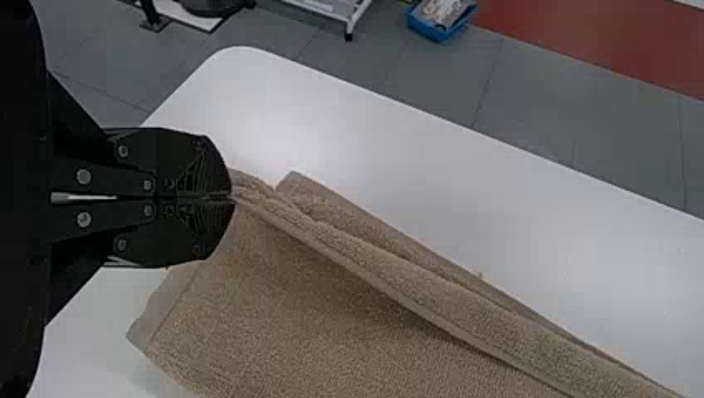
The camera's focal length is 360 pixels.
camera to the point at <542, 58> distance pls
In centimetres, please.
168.2 cm
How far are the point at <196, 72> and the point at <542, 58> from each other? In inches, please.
69.9 in
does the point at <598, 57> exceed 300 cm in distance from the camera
no
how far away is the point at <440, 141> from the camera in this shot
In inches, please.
13.1 in
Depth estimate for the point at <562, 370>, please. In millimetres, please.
235 mm
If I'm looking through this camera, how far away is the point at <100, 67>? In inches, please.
58.6 in
